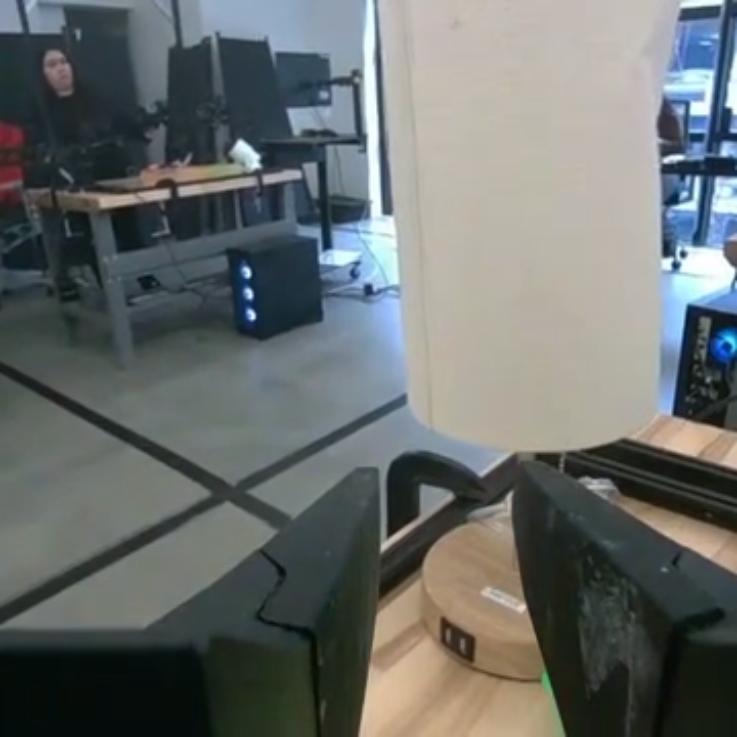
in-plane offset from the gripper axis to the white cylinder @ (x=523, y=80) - right 5 cm; up 8 cm
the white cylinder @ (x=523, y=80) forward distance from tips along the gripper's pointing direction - 23 cm
